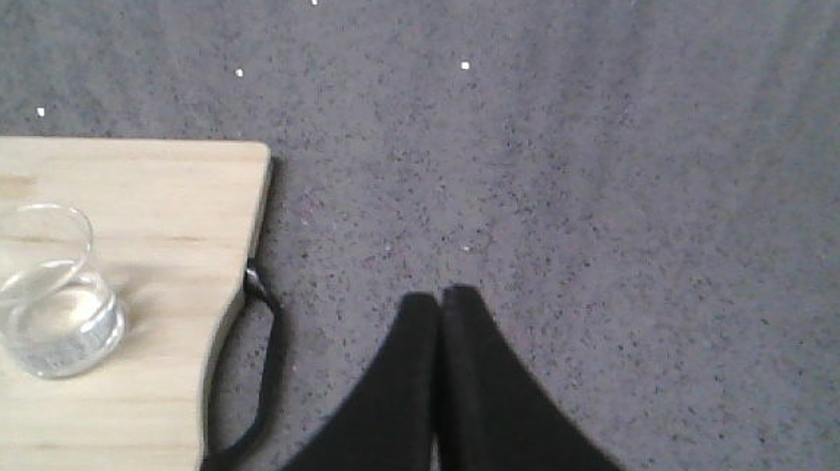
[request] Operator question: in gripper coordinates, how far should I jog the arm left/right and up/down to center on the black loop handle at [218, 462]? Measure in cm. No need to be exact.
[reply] left: 9 centimetres; down: 15 centimetres
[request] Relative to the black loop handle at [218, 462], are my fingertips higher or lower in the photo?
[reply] higher
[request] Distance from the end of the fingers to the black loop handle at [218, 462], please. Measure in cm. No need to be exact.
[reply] 21 centimetres
